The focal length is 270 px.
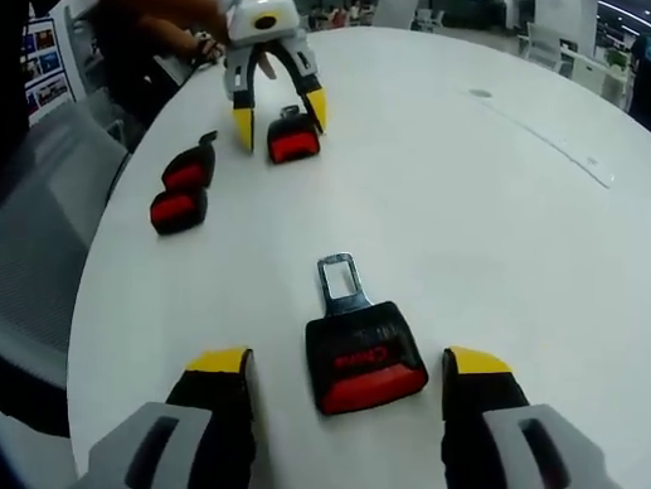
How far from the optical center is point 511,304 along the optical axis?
0.443 feet

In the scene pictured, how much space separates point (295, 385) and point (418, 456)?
0.252ft

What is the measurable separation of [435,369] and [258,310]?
112 mm

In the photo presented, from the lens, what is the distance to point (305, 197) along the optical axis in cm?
23.1

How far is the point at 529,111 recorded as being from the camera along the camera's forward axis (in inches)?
12.11

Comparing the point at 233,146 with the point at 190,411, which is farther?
the point at 233,146

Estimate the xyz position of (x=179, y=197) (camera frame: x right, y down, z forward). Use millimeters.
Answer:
(-130, -41, 209)

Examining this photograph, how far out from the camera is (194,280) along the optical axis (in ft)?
0.621

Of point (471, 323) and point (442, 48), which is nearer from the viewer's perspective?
point (471, 323)

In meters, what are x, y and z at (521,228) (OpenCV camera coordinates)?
(0.155, -0.012, 0.170)

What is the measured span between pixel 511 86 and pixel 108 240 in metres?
0.763

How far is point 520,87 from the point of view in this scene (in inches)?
15.54

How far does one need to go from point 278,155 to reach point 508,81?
1.872 ft

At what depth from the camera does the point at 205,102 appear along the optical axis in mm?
547

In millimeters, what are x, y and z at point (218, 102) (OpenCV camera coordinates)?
(-249, -321, 514)

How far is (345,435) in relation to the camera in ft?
0.358

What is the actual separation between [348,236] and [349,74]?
45.3cm

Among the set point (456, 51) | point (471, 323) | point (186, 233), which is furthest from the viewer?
point (456, 51)

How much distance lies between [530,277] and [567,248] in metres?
0.056

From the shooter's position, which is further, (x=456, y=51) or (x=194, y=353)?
(x=456, y=51)

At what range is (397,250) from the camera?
0.585ft

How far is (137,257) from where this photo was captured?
8.60 inches

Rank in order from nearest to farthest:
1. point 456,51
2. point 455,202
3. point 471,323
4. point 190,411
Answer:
point 190,411 < point 471,323 < point 455,202 < point 456,51
